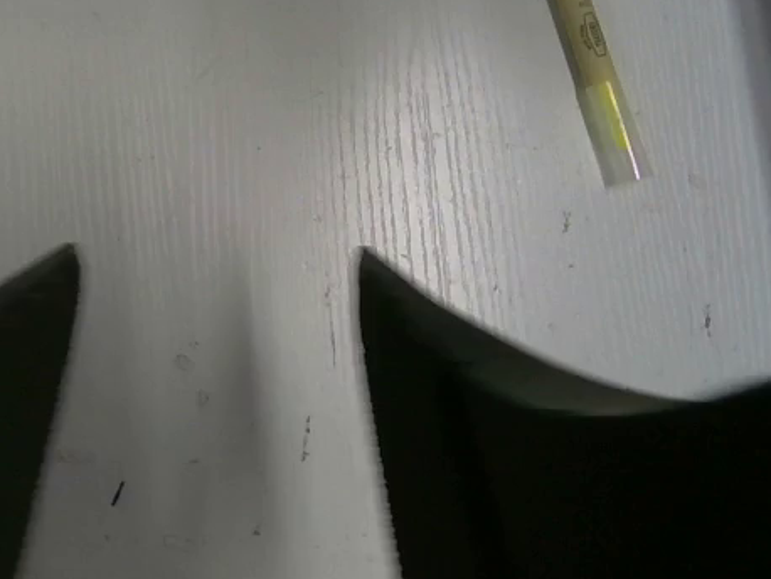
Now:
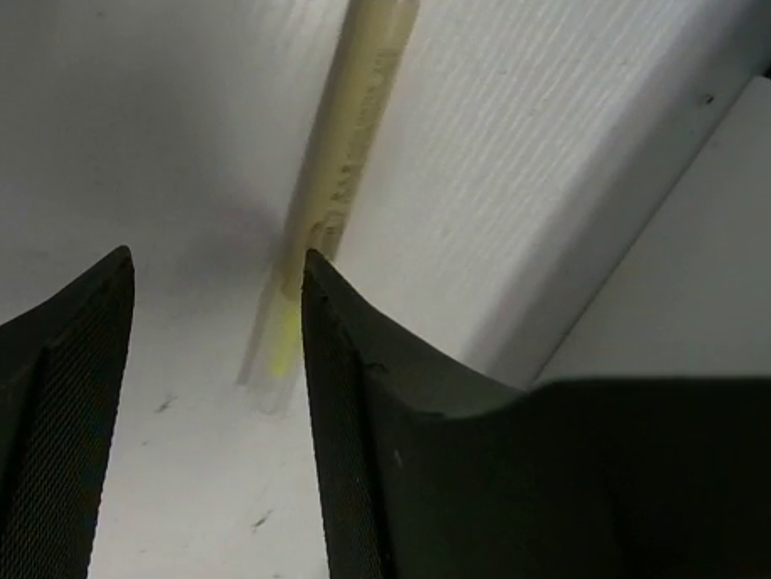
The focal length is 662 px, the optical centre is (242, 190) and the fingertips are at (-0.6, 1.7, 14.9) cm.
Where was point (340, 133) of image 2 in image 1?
out of view
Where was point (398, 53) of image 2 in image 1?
out of view
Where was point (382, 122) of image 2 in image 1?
out of view
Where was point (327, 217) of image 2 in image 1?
[584, 19]
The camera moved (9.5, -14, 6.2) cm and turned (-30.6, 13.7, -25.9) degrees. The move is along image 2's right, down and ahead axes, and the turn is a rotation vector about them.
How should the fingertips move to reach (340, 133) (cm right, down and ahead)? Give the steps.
Match in image 1: out of view, so can't triangulate
Depth ~ 14.7 cm
Right of the camera = (x - centre x) * depth / focal length = (340 - 242) * 14.7 / 662 = 2.2 cm
Down from the camera = (y - centre y) * depth / focal length = (133 - 190) * 14.7 / 662 = -1.3 cm
Offset = (right, down, depth) - fingertips = (2.2, -1.3, 14.7) - (-0.6, 1.7, 14.9) = (2.8, -3.0, -0.2) cm
Between the fingers? no
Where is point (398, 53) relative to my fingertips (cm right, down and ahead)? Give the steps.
Match in image 1: out of view, so can't triangulate
Depth ~ 14.0 cm
Right of the camera = (x - centre x) * depth / focal length = (398 - 242) * 14.0 / 662 = 3.3 cm
Down from the camera = (y - centre y) * depth / focal length = (53 - 190) * 14.0 / 662 = -2.9 cm
Offset = (right, down, depth) - fingertips = (3.3, -2.9, 14.0) - (-0.6, 1.7, 14.9) = (3.9, -4.6, -0.9) cm
Between the fingers? no
